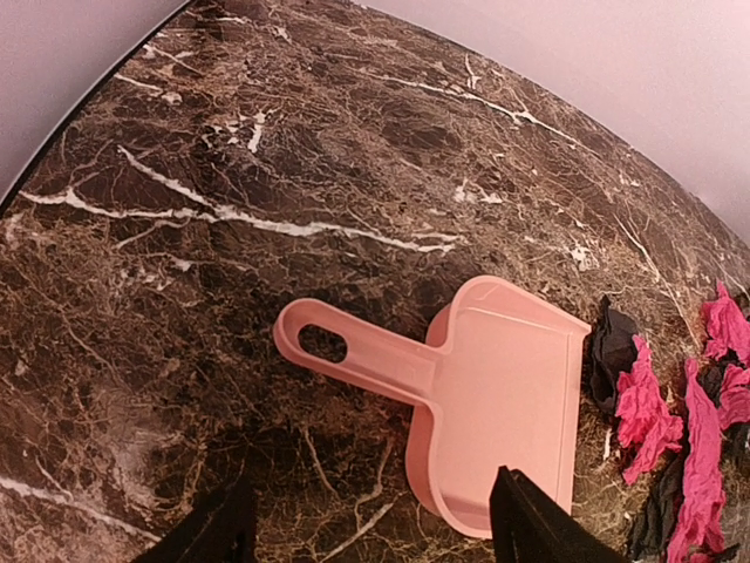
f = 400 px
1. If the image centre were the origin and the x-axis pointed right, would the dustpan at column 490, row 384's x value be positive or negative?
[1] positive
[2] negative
1
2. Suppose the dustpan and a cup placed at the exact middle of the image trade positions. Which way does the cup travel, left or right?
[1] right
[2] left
1
